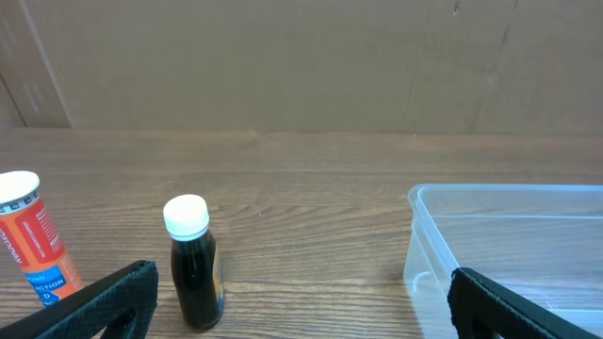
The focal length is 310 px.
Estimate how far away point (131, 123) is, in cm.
61.0
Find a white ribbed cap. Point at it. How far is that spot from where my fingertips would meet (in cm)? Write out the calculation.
Where the fingertips would meet: pixel (300, 278), depth ≈ 9.5 cm
White ribbed cap: pixel (185, 210), depth ≈ 21.4 cm
Forward = object depth − fingertip depth = 21.4 − 9.5 = 11.9 cm
Right of the fingertips ≈ -8.2 cm
Down from the fingertips ≈ -0.6 cm
Total distance = √(forward² + right² + down²) = √(11.9² + (-8.2)² + (-0.6)²) = 14.5 cm
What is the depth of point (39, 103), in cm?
58.8
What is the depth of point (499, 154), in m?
0.552
